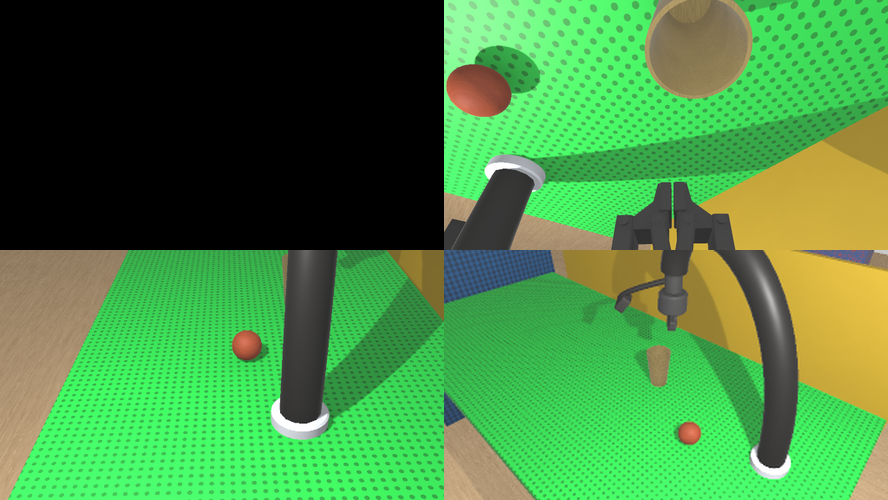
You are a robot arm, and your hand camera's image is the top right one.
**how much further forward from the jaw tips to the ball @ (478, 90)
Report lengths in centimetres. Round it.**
approximately 15 centimetres

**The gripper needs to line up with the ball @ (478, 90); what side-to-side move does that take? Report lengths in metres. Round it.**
0.20 metres left

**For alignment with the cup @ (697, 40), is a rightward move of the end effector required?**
yes

